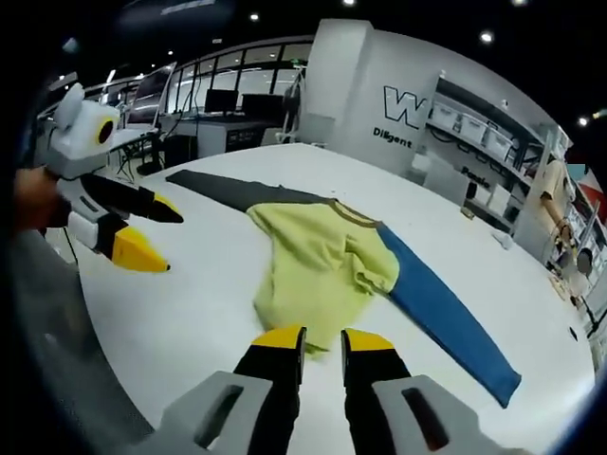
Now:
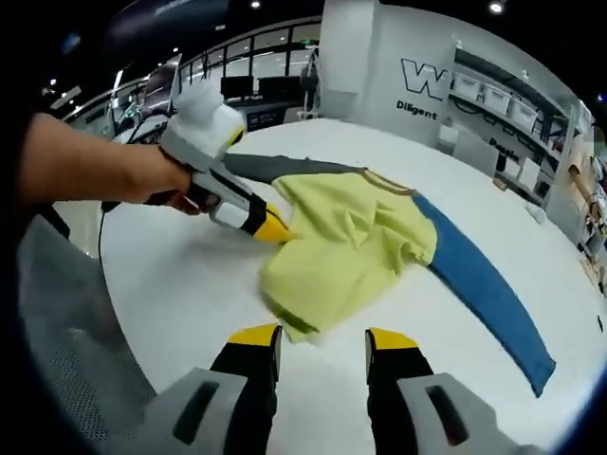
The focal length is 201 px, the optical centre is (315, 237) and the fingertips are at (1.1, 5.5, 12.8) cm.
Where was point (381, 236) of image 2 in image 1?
[350, 266]
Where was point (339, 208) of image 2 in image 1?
[313, 237]
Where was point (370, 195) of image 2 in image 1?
[339, 226]
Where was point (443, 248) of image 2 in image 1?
[404, 277]
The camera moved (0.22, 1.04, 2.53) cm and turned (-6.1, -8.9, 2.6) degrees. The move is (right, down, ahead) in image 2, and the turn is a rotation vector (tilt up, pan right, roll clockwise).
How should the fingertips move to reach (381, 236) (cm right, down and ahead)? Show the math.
Same point in image 1: (350, 266)
Lens distortion: small
Without the rotation = (350, 266) rotated by (6.1, 8.9, -2.6) degrees = (384, 243)
Parallax in y = 243 - 236 = 7 px, too small to triangulate
Estimated depth ~ 25.1 cm
Right of the camera ~ 8.6 cm
Down from the camera ~ -0.2 cm
From the fingertips = (right, down, depth) - fingertips = (8.6, -0.2, 25.1) - (1.1, 5.5, 12.8) = (7.5, -5.7, 12.3) cm
Is that point where the fingertips would close? no
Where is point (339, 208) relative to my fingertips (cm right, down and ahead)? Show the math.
Same point in image 1: (313, 237)
Lens distortion: small
Without the rotation = (313, 237) rotated by (6.1, 8.9, -2.6) degrees = (344, 215)
Parallax in y = 215 - 208 = 7 px, too small to triangulate
Estimated depth ~ 27.9 cm
Right of the camera ~ 3.3 cm
Down from the camera ~ -4.2 cm
From the fingertips = (right, down, depth) - fingertips = (3.3, -4.2, 27.9) - (1.1, 5.5, 12.8) = (2.2, -9.7, 15.1) cm
Is that point where the fingertips would close? no
